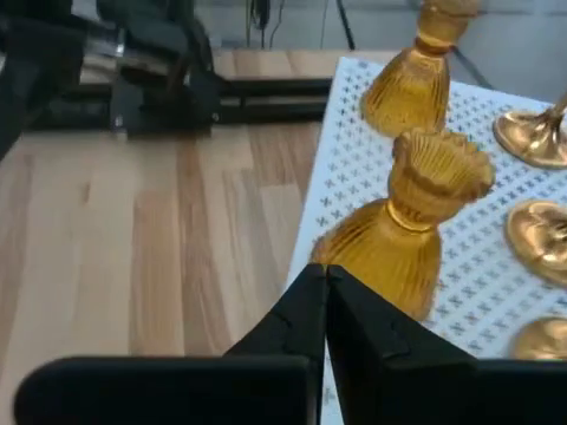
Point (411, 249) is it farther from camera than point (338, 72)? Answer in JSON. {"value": false}
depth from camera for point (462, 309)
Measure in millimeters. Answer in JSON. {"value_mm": 205}
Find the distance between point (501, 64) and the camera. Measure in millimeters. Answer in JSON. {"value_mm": 2526}
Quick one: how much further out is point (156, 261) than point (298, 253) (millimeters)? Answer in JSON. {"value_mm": 141}
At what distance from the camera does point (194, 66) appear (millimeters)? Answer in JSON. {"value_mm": 454}
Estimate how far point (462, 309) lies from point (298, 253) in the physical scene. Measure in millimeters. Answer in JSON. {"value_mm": 94}
